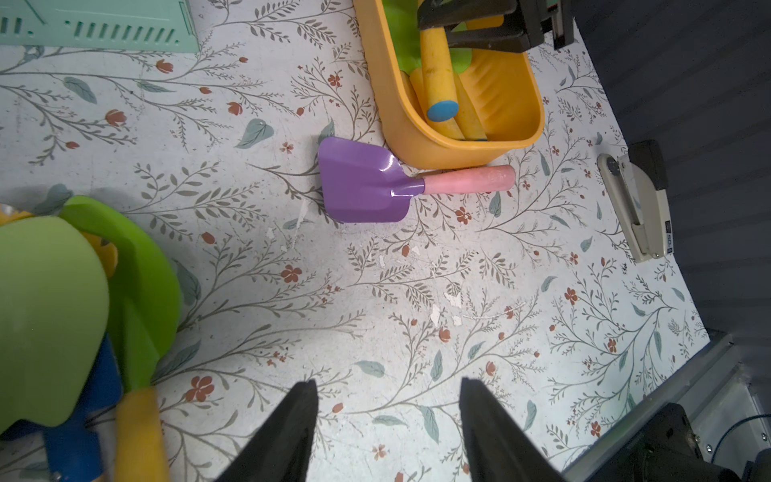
Operator: If a robot correctly reported which side of the stapler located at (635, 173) the purple shovel is on, what did it report, right or left?
Robot: left
Operator: On a mirror-reversed display of this view, which side of the stapler would the purple shovel show up on, right or left?
Robot: right
Operator: If both were identical tools, which would look larger to this wrist camera, the purple shovel or the stapler?
Robot: the purple shovel
Operator: Suppose the lens is sharp at the distance of the stapler. Is the purple shovel blurry from being in front of the focus or behind the focus?
Robot: in front of the focus
